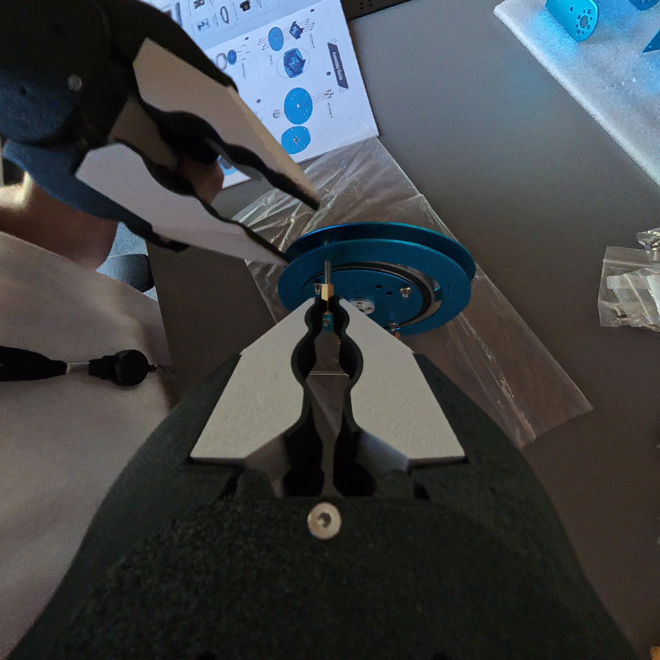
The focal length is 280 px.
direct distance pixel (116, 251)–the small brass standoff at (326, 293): 55 cm
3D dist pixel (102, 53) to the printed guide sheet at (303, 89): 25 cm
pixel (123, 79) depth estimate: 13 cm
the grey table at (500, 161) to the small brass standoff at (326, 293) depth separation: 11 cm
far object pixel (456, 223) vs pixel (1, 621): Pixel (456, 223)
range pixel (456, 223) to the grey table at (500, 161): 7 cm
